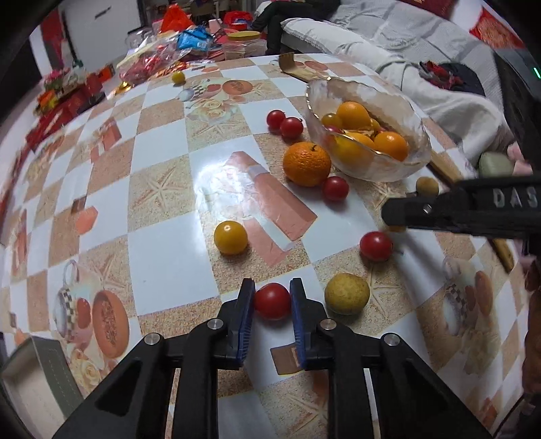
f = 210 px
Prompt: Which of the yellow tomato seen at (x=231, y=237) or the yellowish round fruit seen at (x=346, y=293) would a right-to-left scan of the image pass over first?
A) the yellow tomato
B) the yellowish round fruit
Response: B) the yellowish round fruit

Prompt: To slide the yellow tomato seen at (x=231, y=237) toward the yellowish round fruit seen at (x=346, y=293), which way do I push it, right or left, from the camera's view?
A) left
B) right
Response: B) right

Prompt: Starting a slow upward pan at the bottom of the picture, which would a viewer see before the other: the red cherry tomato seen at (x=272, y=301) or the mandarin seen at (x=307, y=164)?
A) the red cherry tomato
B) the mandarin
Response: A) the red cherry tomato

